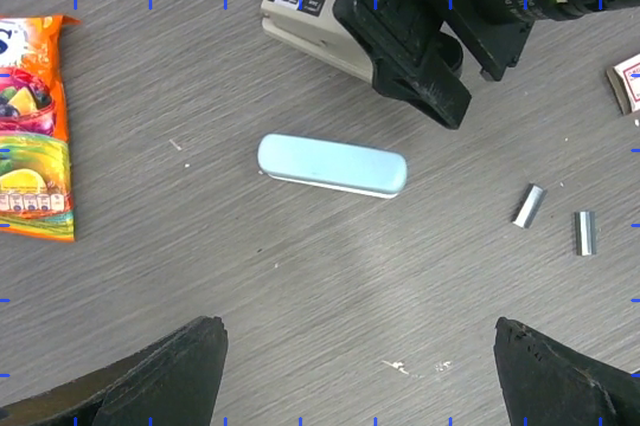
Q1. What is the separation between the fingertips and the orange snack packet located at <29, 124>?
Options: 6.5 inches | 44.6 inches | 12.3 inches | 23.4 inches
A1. 12.3 inches

